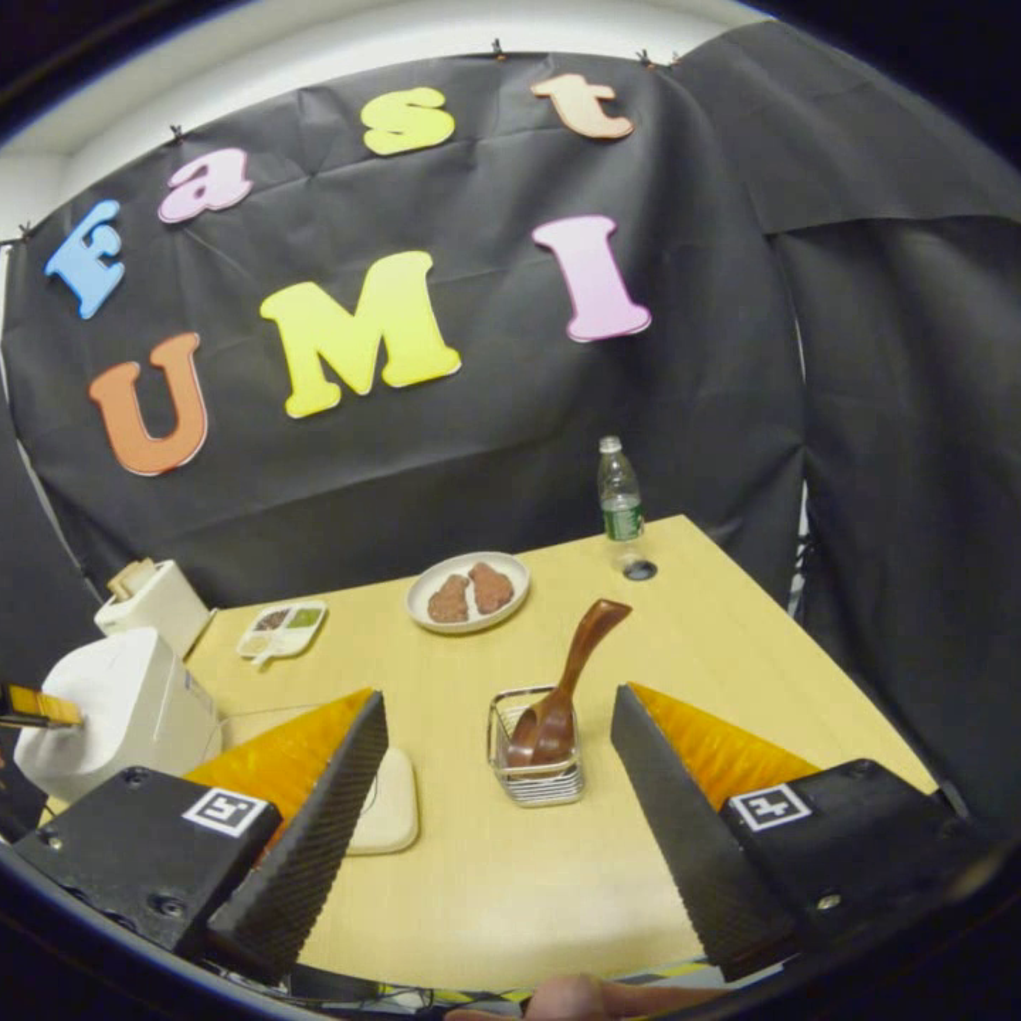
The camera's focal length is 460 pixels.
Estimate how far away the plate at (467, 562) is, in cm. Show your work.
True span ≈ 20.3 cm
Edges: (408, 606), (529, 579)
Apparent span = √((529 − 408)² + (606 − 579)²) = 124 px
Depth = focal length × true span ÷ apparent span = 460 × 20.3 ÷ 124 = 75.3 cm
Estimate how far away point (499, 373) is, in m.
0.816
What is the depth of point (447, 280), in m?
0.764
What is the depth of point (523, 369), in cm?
81.3
